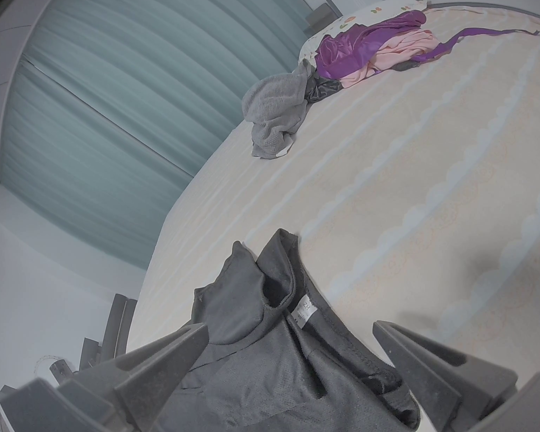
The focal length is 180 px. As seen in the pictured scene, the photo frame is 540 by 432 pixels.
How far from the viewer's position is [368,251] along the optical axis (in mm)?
137

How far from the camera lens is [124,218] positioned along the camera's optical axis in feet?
5.588

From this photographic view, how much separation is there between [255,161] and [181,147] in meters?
1.303

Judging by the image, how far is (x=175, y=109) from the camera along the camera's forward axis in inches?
49.50

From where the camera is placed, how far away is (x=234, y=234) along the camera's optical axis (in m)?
0.325

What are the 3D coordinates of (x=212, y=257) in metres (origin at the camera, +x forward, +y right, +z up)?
(0.345, -0.114, -0.080)

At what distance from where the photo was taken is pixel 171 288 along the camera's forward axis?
447 mm

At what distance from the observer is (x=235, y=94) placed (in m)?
1.284

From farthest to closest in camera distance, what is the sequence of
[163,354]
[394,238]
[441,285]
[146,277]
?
[146,277] → [394,238] → [441,285] → [163,354]

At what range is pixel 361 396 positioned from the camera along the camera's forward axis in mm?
73

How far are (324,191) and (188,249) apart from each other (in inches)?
16.81

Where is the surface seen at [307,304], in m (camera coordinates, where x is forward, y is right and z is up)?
(0.148, 0.033, -0.078)

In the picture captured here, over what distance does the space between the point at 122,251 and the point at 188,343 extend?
104.68 inches

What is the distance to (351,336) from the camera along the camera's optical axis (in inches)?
4.22

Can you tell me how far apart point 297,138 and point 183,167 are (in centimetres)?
148.0

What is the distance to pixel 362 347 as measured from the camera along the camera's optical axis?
0.097m

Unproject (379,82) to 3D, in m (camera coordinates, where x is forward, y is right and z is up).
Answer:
(0.262, 0.193, 0.253)

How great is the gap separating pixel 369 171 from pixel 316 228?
0.282 ft

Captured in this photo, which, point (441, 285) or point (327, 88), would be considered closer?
point (441, 285)

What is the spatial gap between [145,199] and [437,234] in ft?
6.768

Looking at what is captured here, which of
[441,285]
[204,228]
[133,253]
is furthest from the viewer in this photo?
[133,253]

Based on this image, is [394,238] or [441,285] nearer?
[441,285]

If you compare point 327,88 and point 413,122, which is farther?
point 327,88
